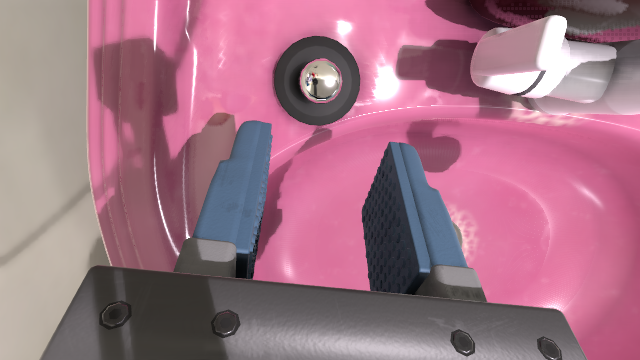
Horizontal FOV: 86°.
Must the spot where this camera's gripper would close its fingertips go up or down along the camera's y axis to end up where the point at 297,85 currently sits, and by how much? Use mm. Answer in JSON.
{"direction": "up", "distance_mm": 44}

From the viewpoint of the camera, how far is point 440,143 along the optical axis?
297 millimetres

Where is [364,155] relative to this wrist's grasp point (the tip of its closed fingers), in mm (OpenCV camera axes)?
(37, -18, 164)

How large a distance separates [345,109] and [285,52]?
0.041m

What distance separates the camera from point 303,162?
28.5 cm

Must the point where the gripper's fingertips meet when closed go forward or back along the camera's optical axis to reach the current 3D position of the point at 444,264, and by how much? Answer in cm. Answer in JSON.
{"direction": "back", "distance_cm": 4.7}

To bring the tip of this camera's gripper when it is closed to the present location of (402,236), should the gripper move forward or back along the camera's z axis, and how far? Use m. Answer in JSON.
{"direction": "back", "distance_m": 0.034}

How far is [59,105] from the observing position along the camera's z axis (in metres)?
0.264

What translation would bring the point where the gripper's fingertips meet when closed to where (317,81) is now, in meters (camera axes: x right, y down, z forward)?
(-0.002, -0.041, 0.022)

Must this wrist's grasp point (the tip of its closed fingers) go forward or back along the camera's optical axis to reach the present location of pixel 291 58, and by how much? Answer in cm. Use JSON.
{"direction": "forward", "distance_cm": 3.8}

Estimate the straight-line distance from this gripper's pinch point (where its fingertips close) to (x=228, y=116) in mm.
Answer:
75

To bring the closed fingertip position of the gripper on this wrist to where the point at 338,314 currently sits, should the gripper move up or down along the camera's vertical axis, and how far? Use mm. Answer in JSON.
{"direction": "down", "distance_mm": 28}

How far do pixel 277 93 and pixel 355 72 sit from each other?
0.134 ft

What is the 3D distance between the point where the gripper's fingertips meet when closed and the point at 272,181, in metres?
0.149

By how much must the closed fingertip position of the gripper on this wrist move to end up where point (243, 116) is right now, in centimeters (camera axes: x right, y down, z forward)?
(-4.1, -3.0, 5.0)

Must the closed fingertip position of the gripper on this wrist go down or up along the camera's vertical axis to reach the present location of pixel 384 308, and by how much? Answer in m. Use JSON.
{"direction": "down", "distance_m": 0.028}

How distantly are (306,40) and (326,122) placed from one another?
0.134 ft

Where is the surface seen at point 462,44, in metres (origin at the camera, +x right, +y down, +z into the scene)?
(0.074, -0.071, 0.181)

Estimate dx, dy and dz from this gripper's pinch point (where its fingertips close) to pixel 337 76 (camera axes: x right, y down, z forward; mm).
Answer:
(7, -43, 23)

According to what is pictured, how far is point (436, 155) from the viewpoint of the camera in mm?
302
